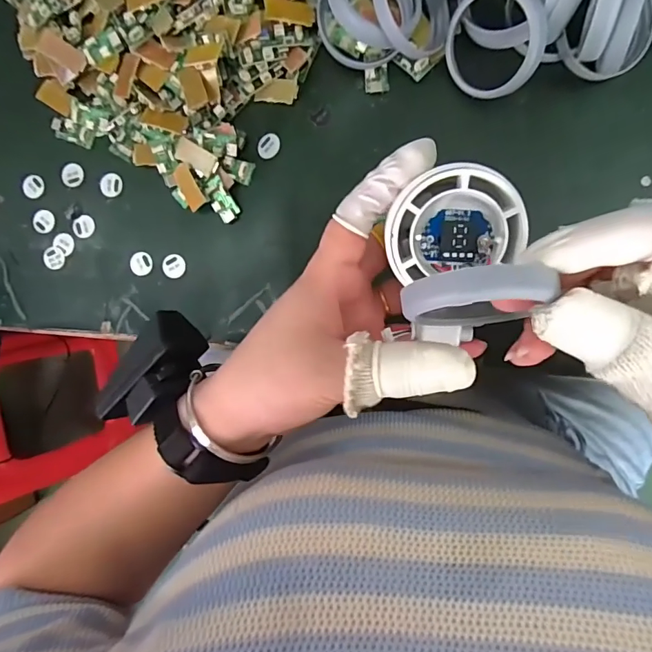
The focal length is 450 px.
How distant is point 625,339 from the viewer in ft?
0.506

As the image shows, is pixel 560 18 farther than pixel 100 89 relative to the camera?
No

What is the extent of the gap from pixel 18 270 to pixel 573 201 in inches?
15.89

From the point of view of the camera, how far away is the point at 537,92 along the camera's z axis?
0.945 feet

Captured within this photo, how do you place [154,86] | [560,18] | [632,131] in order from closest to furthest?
[560,18] → [632,131] → [154,86]

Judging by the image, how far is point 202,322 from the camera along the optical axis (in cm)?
32.0

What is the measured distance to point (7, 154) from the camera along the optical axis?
34.8 cm

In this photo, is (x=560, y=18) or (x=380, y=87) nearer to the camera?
(x=560, y=18)

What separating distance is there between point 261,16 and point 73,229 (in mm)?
201

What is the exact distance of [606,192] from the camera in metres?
0.285

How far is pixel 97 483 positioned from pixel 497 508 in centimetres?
22.4

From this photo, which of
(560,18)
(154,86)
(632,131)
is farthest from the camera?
(154,86)

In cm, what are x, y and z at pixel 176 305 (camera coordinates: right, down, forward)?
(-10.8, -1.5, 32.5)

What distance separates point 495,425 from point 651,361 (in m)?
0.177

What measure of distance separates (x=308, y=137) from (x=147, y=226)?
134 mm

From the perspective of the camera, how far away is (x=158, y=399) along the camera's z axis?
23.6 cm

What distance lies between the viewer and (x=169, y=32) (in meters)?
0.311

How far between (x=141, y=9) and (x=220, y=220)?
0.495ft

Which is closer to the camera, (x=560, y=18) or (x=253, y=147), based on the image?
(x=560, y=18)

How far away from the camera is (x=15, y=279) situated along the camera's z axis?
1.150ft

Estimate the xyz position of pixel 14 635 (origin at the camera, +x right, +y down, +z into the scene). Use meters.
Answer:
(-0.151, 0.150, 0.217)

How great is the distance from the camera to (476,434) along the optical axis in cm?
30.4

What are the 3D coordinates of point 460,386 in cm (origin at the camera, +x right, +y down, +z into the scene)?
(5.4, 2.4, 18.2)
